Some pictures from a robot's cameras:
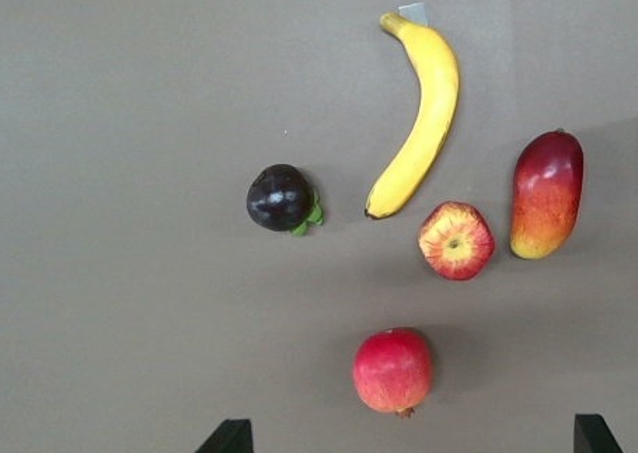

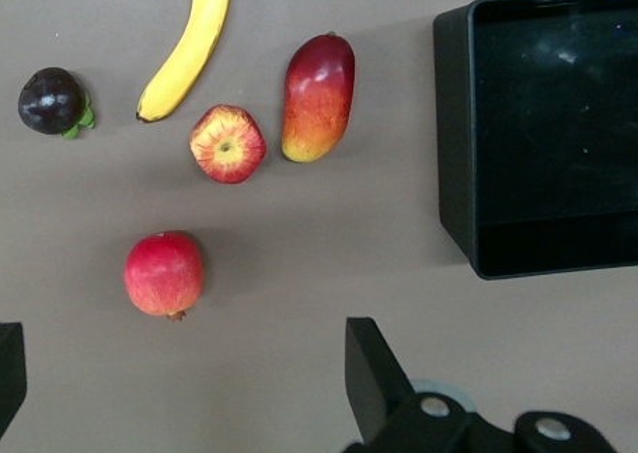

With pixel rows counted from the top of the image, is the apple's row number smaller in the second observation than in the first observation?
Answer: yes
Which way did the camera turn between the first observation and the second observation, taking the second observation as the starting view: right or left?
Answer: left
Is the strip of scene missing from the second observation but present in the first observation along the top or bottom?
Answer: top
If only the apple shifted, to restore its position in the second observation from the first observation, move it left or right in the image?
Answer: left
